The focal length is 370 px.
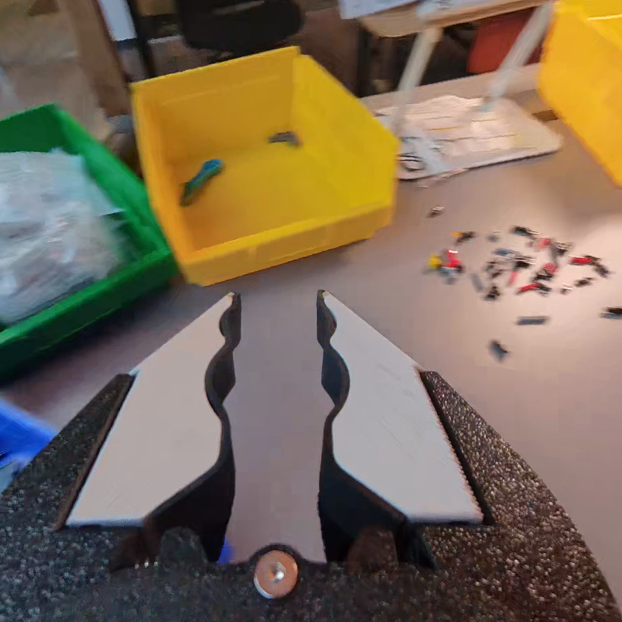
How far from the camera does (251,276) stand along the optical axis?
15.30 inches

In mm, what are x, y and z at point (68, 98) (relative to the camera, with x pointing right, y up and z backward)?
(-1658, 1425, -2553)

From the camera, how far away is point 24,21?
12.990 ft

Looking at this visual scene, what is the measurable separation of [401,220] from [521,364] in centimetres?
20.3

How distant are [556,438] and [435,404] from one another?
0.241 m

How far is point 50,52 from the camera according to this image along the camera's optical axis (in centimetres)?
323.7

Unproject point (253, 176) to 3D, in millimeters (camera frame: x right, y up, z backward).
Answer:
(-79, 175, -507)

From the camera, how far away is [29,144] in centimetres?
45.1

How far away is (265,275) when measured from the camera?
38.8 centimetres

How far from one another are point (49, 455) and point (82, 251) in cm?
26.3

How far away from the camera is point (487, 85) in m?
0.642

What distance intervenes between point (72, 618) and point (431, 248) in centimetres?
40.3

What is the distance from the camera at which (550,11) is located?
458 millimetres

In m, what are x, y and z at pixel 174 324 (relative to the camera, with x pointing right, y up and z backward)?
(-0.132, -0.016, -0.350)

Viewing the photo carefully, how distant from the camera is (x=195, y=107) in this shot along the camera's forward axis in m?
0.505

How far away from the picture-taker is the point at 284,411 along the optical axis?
11.36 inches
